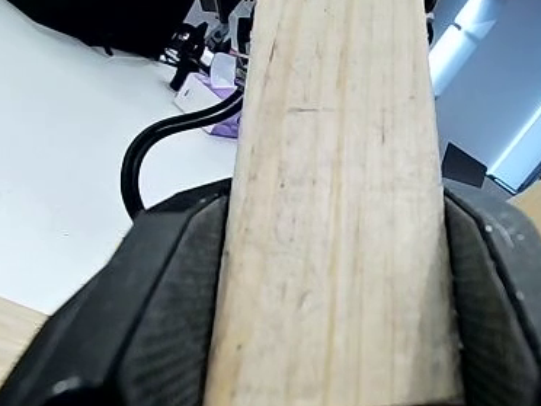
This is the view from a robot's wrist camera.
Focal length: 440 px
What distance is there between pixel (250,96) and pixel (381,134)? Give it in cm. 2.9cm
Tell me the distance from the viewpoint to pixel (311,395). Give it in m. 0.069m
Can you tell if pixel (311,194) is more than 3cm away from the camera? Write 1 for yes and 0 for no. 1
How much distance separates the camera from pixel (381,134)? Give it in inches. 3.3in
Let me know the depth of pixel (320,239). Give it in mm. 79mm
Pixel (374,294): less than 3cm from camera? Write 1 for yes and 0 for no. 0
